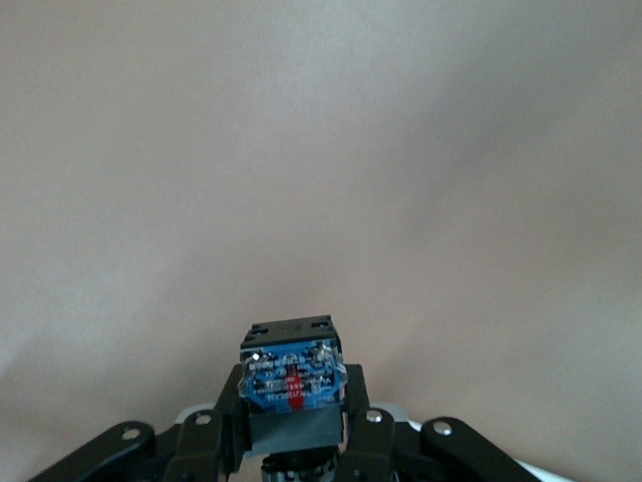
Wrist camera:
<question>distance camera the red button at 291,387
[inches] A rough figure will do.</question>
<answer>5 inches</answer>
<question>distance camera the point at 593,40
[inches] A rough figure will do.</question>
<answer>14 inches</answer>
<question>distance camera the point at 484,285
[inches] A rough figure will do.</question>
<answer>15 inches</answer>
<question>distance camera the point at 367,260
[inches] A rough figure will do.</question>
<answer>14 inches</answer>
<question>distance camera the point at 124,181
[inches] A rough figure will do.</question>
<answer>13 inches</answer>
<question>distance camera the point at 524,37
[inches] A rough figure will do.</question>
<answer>13 inches</answer>
